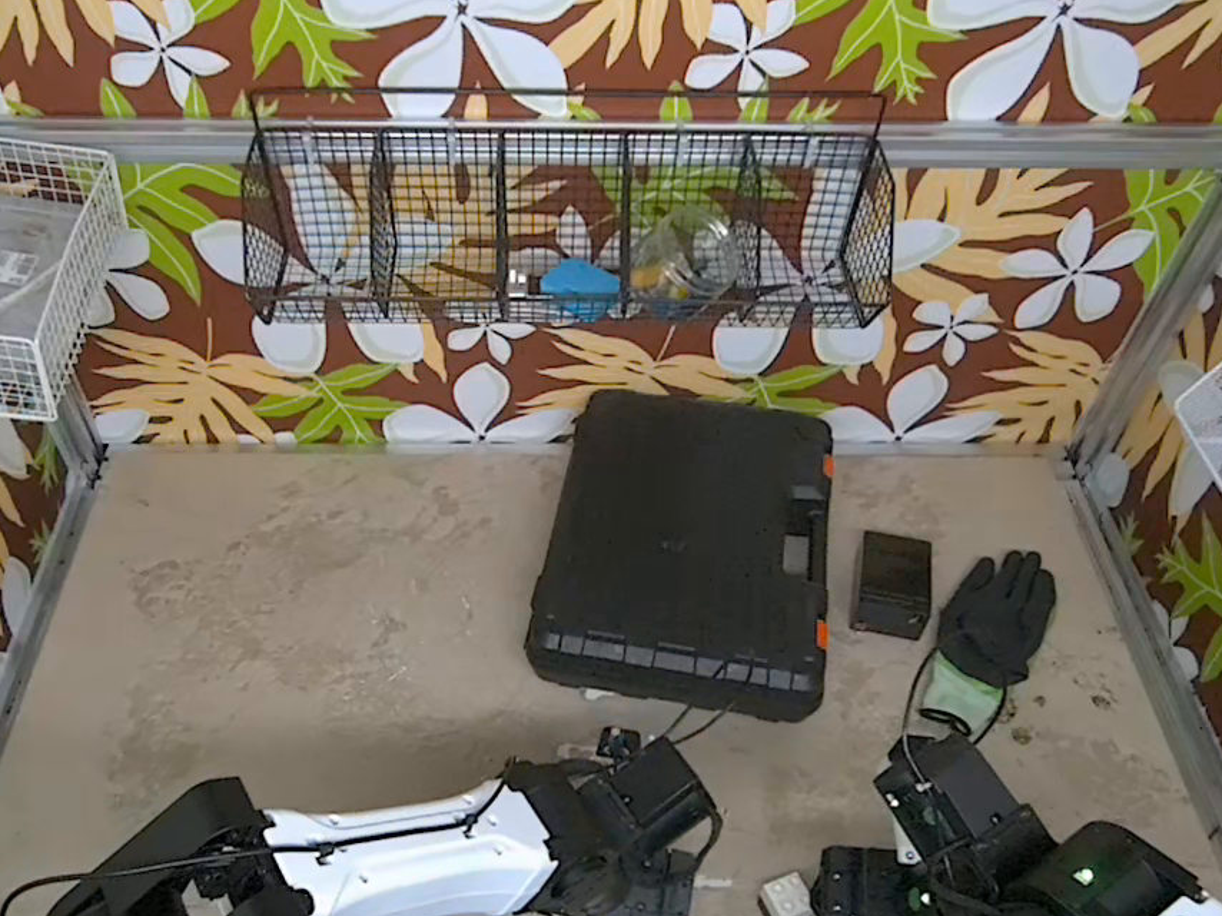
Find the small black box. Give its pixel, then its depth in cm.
(892, 597), 104.9 cm
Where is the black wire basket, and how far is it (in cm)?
(507, 209), 98.8 cm
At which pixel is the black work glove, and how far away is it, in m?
(989, 629), 1.055 m
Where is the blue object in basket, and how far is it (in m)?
(581, 289), 0.955 m
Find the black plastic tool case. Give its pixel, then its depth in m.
(687, 527), 1.085 m
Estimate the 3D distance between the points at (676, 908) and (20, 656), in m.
0.74
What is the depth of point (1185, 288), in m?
1.06
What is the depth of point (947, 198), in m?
1.01
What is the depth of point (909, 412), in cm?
123.2
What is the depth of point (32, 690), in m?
1.04
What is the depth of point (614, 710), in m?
1.01
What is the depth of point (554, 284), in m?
0.97
